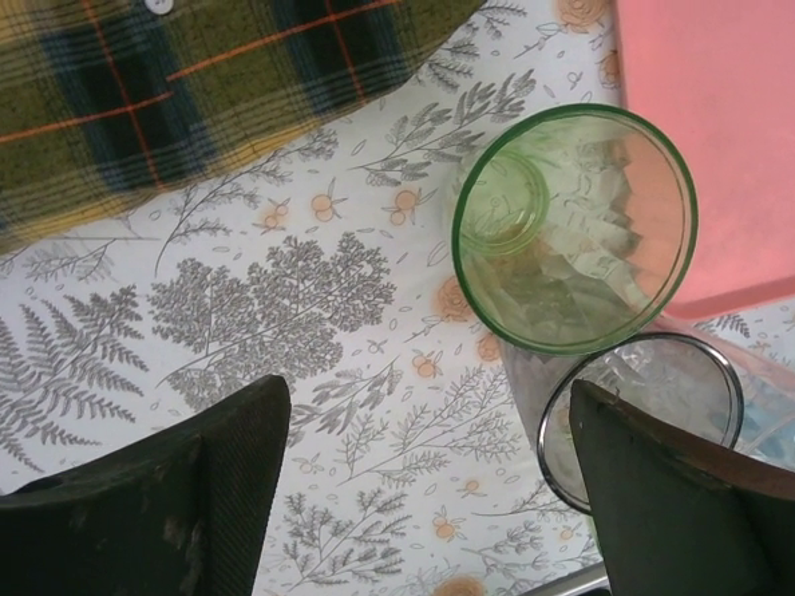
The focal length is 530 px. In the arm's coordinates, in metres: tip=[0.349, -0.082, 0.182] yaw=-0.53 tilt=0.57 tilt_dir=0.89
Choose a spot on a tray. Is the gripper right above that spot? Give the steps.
Tray: pixel (747, 83)
Spot straight below the gripper: (404, 265)
Error right in the picture ≈ 0.196 m
Error up in the picture ≈ 0.101 m
Picture right, in the arm's axes = (cos(yaw), sin(yaw)) = (cos(-0.53), sin(-0.53)) = (0.863, -0.506)
Picture up, in the arm's axes = (-sin(yaw), cos(yaw)) = (0.506, 0.863)
Move = error right × picture right + error up × picture up = 0.196 × (0.863, -0.506) + 0.101 × (0.506, 0.863) = (0.220, -0.012) m
New position = tip + move = (0.349, -0.082) + (0.220, -0.012) = (0.569, -0.094) m
Length of the move = √(0.220² + (-0.012)²) = 0.220 m
Lined up (within 0.02 m)? 0.220 ≥ 0.02, so no
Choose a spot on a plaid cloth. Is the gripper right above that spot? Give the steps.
Plaid cloth: pixel (129, 103)
Spot straight below the gripper: (404, 265)
Error right in the picture ≈ -0.132 m
Error up in the picture ≈ 0.089 m
Picture right, in the arm's axes = (cos(yaw), sin(yaw)) = (cos(-0.53), sin(-0.53)) = (0.863, -0.506)
Picture up, in the arm's axes = (-sin(yaw), cos(yaw)) = (0.506, 0.863)
Move = error right × picture right + error up × picture up = -0.132 × (0.863, -0.506) + 0.089 × (0.506, 0.863) = (-0.069, 0.144) m
New position = tip + move = (0.349, -0.082) + (-0.069, 0.144) = (0.280, 0.062) m
Length of the move = √((-0.069)² + 0.144²) = 0.160 m
Lined up (within 0.02 m)? 0.160 ≥ 0.02, so no
